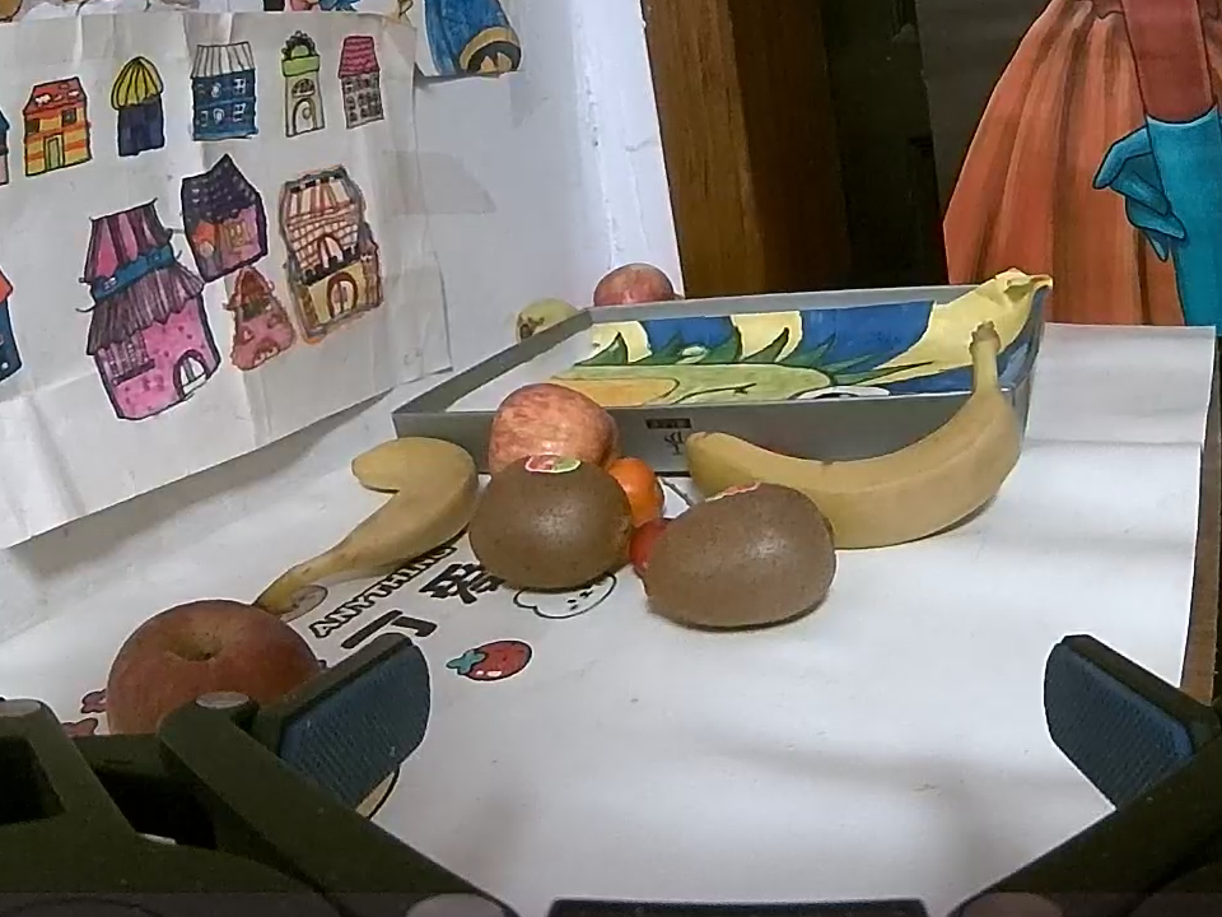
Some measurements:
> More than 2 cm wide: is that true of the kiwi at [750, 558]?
yes
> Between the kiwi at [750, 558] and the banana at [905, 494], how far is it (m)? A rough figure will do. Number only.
0.08
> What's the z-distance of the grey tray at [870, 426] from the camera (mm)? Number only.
429
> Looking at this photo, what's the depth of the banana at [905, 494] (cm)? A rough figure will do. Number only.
37
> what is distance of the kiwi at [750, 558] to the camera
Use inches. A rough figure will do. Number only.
13
